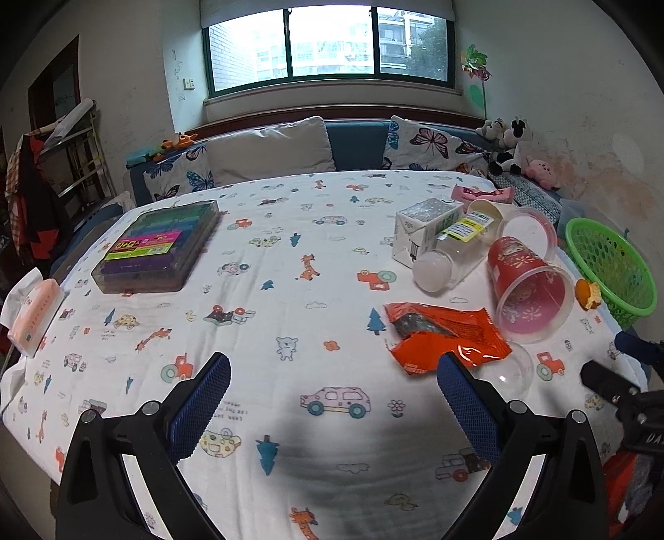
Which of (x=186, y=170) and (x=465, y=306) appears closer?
(x=465, y=306)

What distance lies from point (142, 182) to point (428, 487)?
5.527 feet

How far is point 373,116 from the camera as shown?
1.329 metres

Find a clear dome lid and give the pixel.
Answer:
[513, 372]

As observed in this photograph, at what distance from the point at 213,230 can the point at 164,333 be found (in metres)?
0.229

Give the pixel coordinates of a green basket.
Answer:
(610,266)

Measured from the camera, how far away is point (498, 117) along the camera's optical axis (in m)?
1.122

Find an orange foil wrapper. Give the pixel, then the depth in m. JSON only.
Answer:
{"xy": [446, 337], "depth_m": 0.180}

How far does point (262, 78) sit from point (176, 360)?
2.165 metres

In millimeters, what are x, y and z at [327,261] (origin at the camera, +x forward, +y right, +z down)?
(321, -4, -27)

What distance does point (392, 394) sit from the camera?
0.188 m

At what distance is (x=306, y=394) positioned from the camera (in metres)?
0.193

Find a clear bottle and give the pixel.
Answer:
(448, 258)

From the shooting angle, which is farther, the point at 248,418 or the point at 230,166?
the point at 230,166

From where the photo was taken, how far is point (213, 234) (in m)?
0.405

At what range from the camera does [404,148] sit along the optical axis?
1086 mm

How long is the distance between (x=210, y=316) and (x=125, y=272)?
169 millimetres

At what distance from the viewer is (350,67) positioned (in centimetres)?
148.5

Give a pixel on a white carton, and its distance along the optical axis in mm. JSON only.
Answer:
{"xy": [423, 227], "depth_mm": 255}

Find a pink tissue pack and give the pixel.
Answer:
(35, 310)

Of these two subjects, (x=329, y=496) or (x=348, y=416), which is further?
(x=348, y=416)

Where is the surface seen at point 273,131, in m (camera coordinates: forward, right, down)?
(1.028, -0.271, -0.708)

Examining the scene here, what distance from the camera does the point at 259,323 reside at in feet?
0.828
